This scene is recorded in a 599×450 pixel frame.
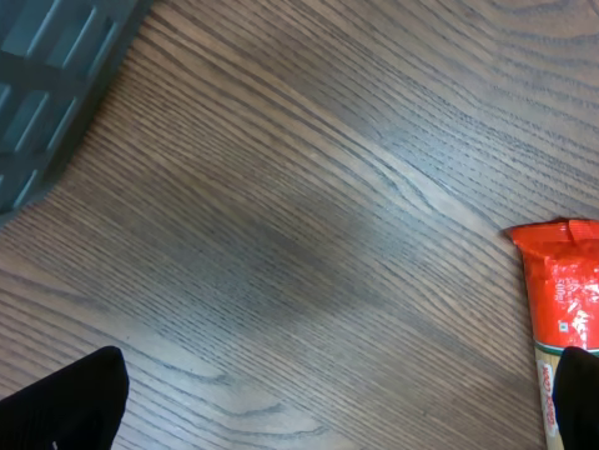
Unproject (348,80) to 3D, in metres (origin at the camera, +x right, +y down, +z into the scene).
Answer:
(0.027, -0.079, 0.221)

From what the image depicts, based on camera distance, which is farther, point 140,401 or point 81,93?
point 140,401

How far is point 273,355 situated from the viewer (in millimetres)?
245

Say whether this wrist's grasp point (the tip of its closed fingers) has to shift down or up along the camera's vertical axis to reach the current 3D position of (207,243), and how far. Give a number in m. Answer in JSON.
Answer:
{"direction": "up", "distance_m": 0.024}

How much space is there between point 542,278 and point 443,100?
11.6 centimetres

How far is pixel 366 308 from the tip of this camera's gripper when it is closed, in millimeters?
148

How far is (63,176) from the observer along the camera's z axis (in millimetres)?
233

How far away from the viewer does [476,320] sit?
0.780ft

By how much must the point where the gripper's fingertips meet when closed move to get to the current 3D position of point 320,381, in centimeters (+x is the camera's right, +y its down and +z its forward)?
(0.5, 6.1, 15.1)

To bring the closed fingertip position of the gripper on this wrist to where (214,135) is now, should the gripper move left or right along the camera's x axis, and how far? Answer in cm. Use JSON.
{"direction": "left", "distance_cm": 5.4}

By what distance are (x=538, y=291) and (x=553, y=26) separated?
0.489 ft

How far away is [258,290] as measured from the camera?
239mm

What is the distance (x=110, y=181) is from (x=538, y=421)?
0.980 feet

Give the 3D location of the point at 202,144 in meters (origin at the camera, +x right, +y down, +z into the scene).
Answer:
(-0.053, -0.044, 0.229)

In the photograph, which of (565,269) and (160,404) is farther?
(160,404)

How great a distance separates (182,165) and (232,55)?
0.065m

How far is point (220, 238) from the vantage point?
23.5 cm

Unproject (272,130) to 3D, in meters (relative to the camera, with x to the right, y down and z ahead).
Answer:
(-0.014, -0.052, 0.226)

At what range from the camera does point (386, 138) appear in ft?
0.736

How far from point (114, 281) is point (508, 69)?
254mm

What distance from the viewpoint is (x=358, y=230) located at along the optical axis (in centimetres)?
23.2

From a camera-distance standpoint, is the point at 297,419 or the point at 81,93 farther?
the point at 297,419

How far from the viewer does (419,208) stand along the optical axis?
0.752 ft

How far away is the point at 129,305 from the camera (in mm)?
243

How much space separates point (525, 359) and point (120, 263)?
9.86 inches
